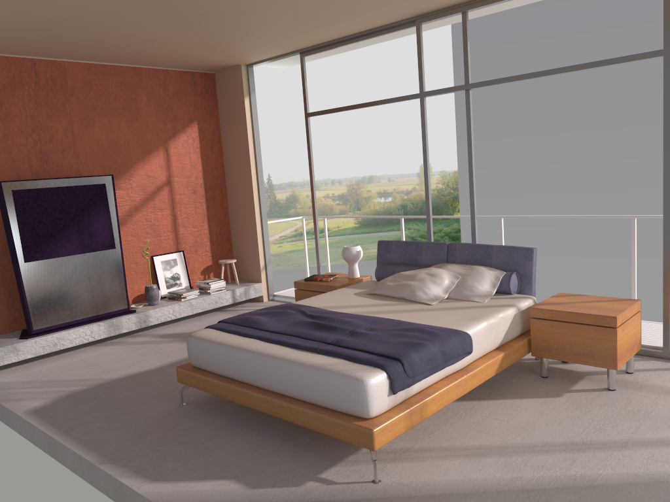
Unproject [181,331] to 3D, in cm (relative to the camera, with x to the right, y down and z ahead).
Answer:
(-177, 93, 671)

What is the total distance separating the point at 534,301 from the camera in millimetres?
4723

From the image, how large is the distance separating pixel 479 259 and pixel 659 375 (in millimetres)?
1656

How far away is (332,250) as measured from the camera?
82.6ft

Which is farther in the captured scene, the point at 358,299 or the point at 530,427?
the point at 358,299

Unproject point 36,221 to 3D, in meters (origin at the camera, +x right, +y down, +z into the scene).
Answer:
(-3.04, -0.30, 5.91)

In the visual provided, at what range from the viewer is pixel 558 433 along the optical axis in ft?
11.8

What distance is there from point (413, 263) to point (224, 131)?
3.67m

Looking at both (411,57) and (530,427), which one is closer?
(530,427)

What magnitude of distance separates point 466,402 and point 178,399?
2248mm

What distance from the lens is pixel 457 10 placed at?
5.45 m

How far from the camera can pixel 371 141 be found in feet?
81.4

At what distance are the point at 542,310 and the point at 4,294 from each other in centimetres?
533

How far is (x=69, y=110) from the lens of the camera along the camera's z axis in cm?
652

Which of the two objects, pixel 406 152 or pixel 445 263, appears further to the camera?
pixel 406 152

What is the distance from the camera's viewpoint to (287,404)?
11.8 ft

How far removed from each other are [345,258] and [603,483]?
3.51 m

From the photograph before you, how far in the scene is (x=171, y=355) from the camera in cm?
582

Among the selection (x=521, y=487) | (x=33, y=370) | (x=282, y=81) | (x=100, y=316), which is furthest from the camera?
(x=282, y=81)

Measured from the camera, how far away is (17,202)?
228 inches

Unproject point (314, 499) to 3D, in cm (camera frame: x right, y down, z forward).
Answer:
(-11, 131, 306)

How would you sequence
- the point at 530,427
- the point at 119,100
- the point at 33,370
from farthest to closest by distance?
the point at 119,100 → the point at 33,370 → the point at 530,427

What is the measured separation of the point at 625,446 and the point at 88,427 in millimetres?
3582
